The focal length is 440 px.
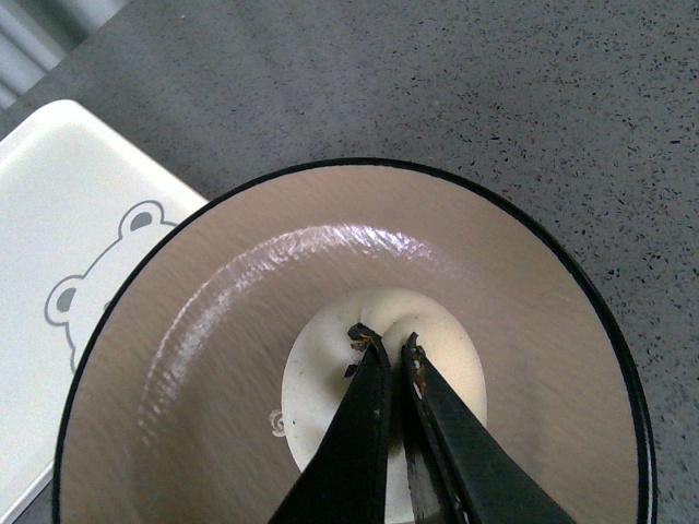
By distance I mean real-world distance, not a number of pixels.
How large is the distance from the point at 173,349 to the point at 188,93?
9.02 inches

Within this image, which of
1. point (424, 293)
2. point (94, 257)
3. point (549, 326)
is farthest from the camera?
point (94, 257)

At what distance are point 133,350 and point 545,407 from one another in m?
0.167

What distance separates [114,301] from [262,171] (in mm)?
121

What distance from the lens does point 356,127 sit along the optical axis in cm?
27.2

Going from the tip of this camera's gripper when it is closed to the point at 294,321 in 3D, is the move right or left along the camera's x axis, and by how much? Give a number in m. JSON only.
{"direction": "left", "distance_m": 0.033}

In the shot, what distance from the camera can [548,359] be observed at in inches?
5.86

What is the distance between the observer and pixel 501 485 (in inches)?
2.42

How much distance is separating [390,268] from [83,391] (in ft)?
0.456

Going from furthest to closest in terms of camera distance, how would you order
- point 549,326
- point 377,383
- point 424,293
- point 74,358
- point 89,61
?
point 89,61
point 74,358
point 424,293
point 549,326
point 377,383

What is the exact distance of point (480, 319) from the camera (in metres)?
0.167

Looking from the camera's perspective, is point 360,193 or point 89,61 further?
point 89,61

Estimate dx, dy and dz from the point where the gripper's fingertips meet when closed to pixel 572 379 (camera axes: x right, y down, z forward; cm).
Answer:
(6.4, 1.5, 4.0)

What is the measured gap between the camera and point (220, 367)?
0.194m

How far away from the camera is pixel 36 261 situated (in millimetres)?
305

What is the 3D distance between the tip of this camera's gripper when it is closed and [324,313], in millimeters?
20

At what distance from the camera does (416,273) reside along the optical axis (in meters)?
0.182

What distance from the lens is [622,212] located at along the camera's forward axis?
0.202 meters

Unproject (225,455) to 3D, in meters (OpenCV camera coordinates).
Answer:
(-0.051, 0.077, 0.179)

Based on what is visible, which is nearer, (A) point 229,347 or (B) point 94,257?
(A) point 229,347

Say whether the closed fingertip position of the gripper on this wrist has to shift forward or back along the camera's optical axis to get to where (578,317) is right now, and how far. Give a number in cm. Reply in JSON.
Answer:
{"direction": "forward", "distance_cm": 4.3}

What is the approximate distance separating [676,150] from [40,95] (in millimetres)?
488

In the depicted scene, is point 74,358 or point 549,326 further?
point 74,358

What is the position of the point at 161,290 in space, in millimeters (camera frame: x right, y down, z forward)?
(-85, 10, 197)

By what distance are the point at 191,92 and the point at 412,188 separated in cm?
24.0

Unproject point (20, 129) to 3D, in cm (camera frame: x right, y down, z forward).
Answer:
(-28.2, -11.9, 37.0)

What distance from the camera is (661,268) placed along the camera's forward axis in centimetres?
18.7
